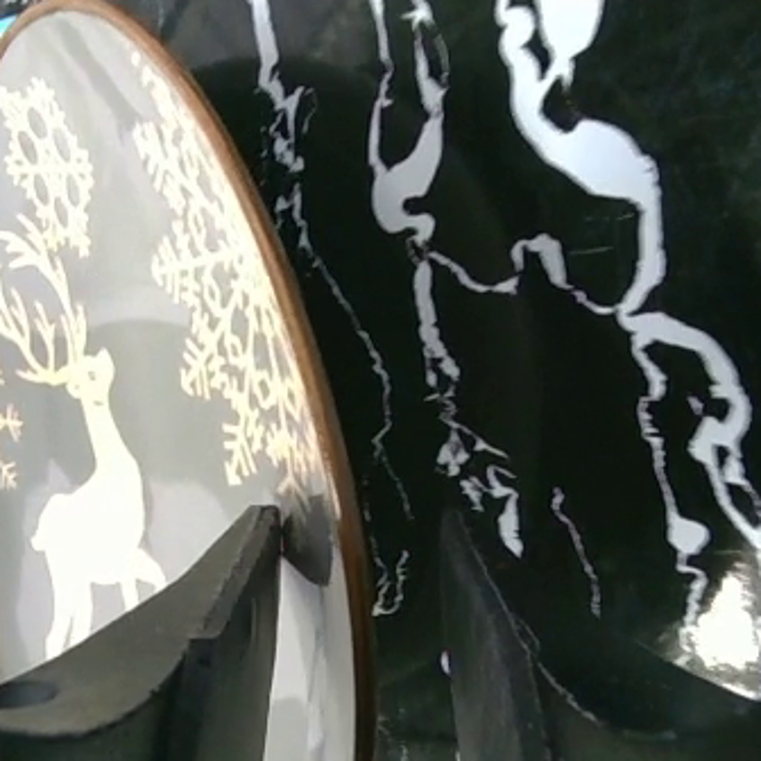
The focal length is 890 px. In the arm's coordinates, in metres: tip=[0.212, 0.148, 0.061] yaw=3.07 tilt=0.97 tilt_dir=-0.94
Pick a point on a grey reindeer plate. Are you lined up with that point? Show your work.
Grey reindeer plate: pixel (89, 313)
Spot straight below the gripper: (358, 528)
Gap right in the picture: about -0.103 m
Gap up in the picture: about 0.030 m
Picture right, in the arm's axes = (cos(yaw), sin(yaw)) = (cos(3.07), sin(3.07)) = (-0.997, 0.072)
Picture up, in the arm's axes = (-sin(yaw), cos(yaw)) = (-0.072, -0.997)
Move = gap right * picture right + gap up * picture up = -0.103 * (-0.997, 0.072) + 0.030 * (-0.072, -0.997) = (0.101, -0.037) m
Target = tip + move = (0.212, 0.148) + (0.101, -0.037) = (0.313, 0.111) m
Length of the move = sqrt(0.101^2 + (-0.037)^2) = 0.108 m
Lined up (within 0.02 m)? 0.108 >= 0.02, so no
